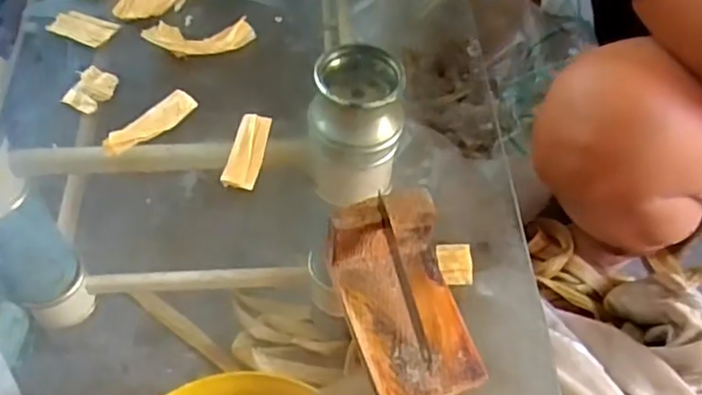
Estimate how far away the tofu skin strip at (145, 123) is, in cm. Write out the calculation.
Edges: (106, 153), (192, 96)
Real size ≈ 7.2 cm
Size in the image = √((192 − 106)² + (153 − 96)²) = 103 px
Focal length ≈ 660 px
Depth = focal length × real size ÷ size in the image = 660 × 7.2 ÷ 103 = 46.1 cm
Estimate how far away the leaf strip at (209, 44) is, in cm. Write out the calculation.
Edges: (142, 38), (255, 31)
Real size ≈ 8.9 cm
Size in the image = √((255 − 142)² + (38 − 31)²) = 113 px
Depth = focal length × real size ÷ size in the image = 660 × 8.9 ÷ 113 = 52.0 cm
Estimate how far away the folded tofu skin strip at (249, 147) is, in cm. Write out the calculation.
Edges: (261, 115), (234, 187)
Real size ≈ 5.3 cm
Size in the image = √((261 − 234)² + (187 − 115)²) = 77 px
Depth = focal length × real size ÷ size in the image = 660 × 5.3 ÷ 77 = 45.4 cm
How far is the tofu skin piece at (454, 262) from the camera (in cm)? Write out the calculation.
Edges: (454, 243), (454, 285)
Real size ≈ 2.6 cm
Size in the image = 285 − 243 = 42 px
Depth = focal length × real size ÷ size in the image = 660 × 2.6 ÷ 42 = 40.9 cm
